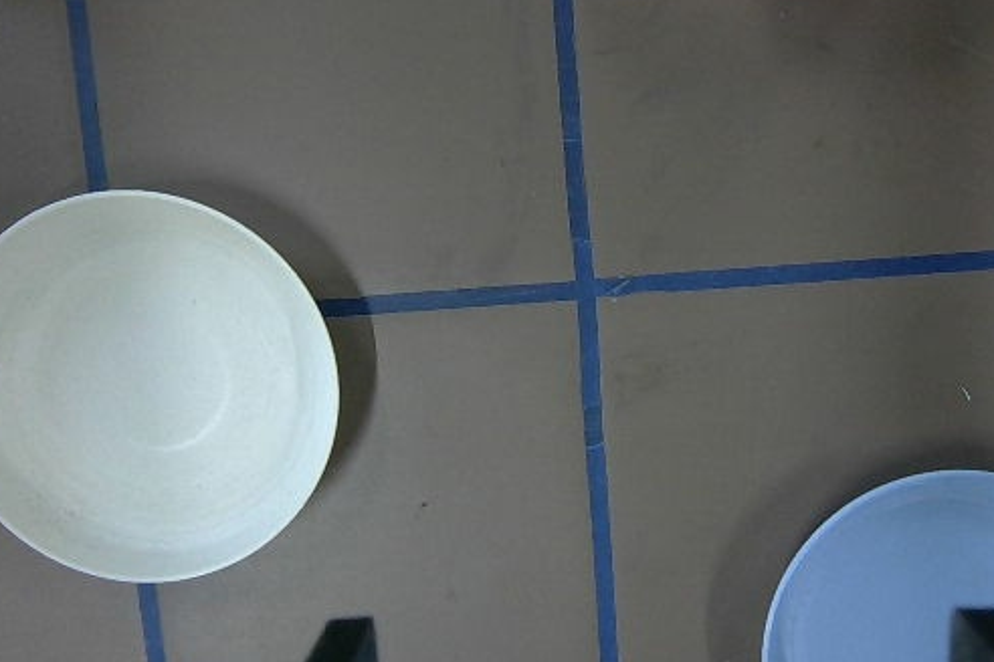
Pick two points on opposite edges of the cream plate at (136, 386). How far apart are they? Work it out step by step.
True size ≈ 20.3 cm
Edge pixels: (138, 190), (138, 582)
Size in the image = 582 - 190 = 392 px
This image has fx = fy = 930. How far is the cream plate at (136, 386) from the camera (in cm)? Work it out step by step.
Depth = focal length * true size / size in the image = 930 * 20.3 / 392 = 48.2 cm
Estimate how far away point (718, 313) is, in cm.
49.2
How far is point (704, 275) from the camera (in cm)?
49.0
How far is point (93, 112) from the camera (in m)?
0.476
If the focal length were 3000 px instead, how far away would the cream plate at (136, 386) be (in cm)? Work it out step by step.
Depth = focal length * true size / size in the image = 3000 * 20.3 / 392 = 155.4 cm
